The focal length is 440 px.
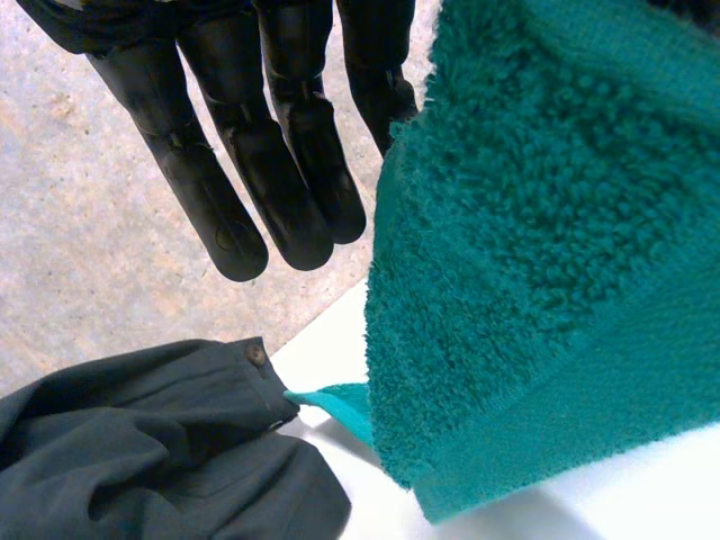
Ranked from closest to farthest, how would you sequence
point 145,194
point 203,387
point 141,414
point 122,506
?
point 122,506 < point 141,414 < point 203,387 < point 145,194

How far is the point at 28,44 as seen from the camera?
0.52 meters

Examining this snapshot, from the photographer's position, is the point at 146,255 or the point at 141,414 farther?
the point at 146,255

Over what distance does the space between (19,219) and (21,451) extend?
1.418ft

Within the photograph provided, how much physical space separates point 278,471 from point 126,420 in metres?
0.09

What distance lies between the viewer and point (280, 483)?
250mm

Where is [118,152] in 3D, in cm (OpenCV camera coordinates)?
(-30.7, -15.4, 55.4)

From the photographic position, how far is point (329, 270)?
25.93 inches

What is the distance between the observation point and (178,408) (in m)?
0.28

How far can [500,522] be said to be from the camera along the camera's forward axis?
223 millimetres

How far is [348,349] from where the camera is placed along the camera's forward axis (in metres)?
0.48

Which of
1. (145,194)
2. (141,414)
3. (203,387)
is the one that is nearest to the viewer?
(141,414)

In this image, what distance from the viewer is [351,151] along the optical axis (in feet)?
2.16

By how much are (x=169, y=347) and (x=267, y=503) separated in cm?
13.3

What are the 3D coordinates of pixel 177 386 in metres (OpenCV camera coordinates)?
(-0.121, 0.074, 0.290)

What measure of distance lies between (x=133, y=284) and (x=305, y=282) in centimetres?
22.8

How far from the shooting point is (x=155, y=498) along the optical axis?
209 mm

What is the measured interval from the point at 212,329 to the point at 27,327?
0.707 ft

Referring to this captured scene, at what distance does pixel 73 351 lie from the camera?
553 millimetres

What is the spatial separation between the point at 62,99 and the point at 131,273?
0.22 metres

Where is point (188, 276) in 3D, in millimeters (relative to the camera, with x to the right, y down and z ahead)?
(-232, 3, 592)

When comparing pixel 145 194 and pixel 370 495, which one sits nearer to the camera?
pixel 370 495
